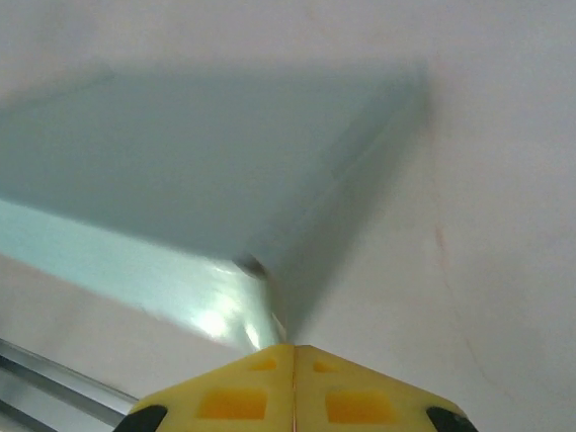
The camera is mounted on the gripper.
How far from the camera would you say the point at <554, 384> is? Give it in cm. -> 14.9
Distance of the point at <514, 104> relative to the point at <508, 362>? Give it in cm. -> 10.8
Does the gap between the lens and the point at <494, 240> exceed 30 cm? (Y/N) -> N
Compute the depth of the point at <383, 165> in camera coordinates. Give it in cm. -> 19.0
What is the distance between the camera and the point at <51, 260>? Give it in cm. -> 14.8
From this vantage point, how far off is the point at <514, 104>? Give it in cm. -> 16.9
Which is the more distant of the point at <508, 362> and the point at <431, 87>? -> point at <431, 87>
